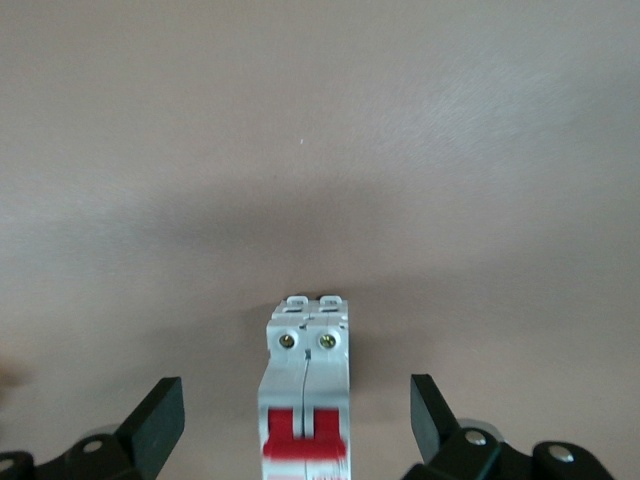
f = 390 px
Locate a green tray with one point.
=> no green tray visible
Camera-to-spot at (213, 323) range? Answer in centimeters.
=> 22.1
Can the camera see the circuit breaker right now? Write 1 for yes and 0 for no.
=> 1
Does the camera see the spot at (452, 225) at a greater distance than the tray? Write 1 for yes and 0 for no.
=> no tray in this image
